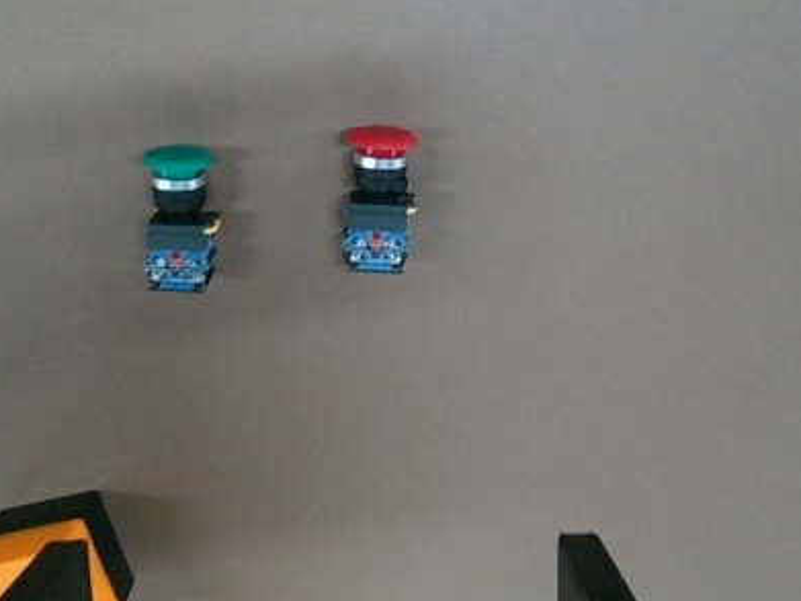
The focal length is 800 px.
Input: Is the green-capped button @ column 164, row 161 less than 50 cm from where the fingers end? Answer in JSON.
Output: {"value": true}
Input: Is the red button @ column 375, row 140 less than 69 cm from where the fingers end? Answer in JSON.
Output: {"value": true}
